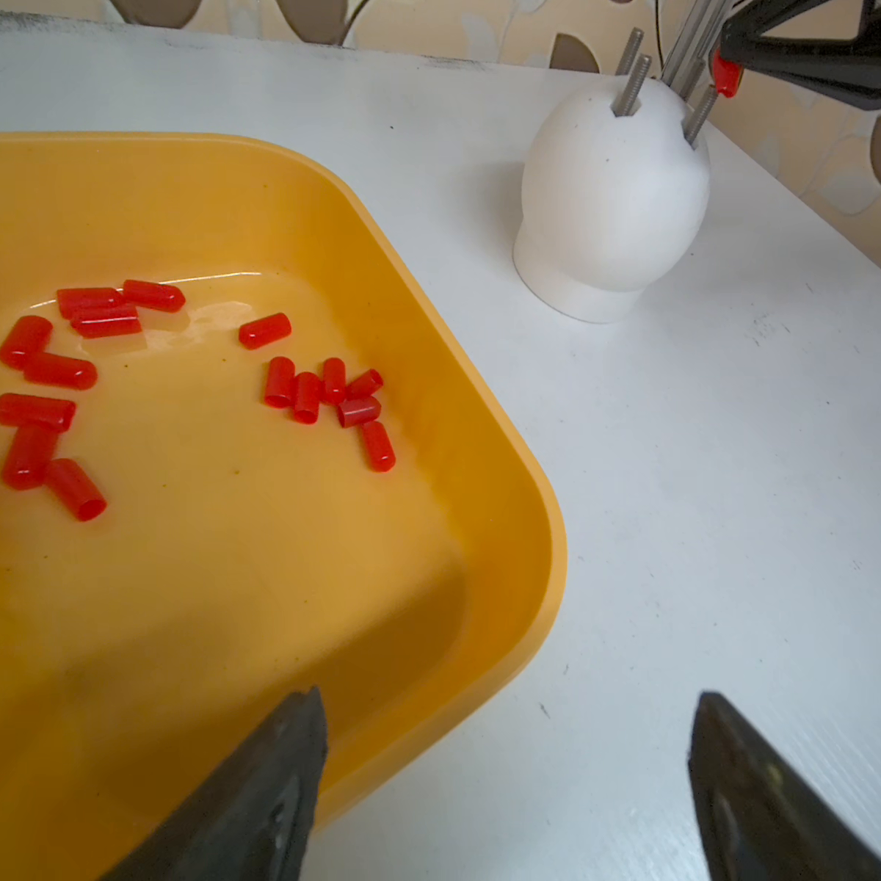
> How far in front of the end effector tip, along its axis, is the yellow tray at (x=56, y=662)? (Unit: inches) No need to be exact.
2 in
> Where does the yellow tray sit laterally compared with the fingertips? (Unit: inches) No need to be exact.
Left by 6 in
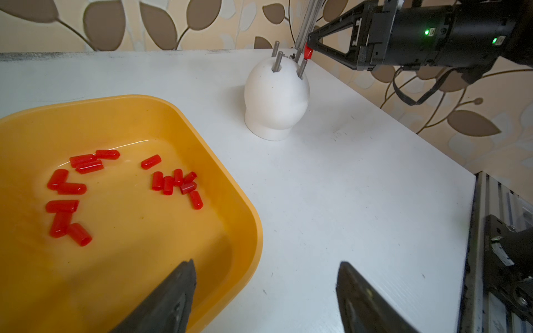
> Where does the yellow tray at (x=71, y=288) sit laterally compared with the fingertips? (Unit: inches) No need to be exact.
Left by 7 in
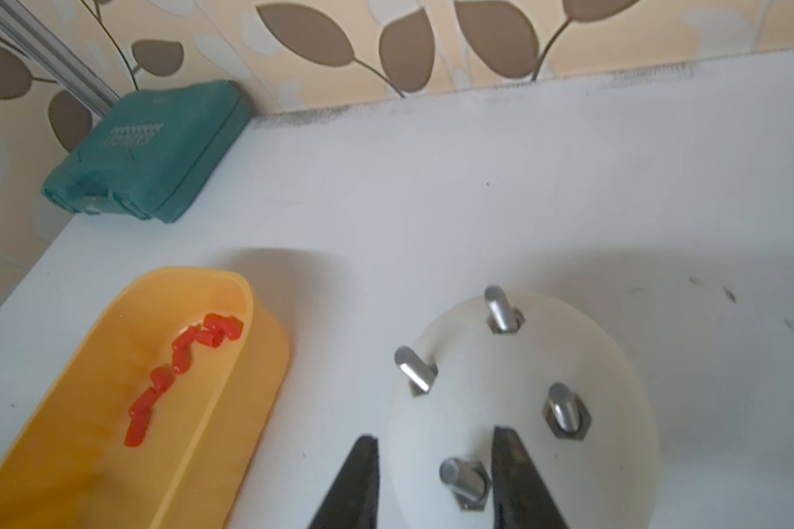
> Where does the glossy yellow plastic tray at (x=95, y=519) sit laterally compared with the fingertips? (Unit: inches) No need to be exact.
Left by 10 in
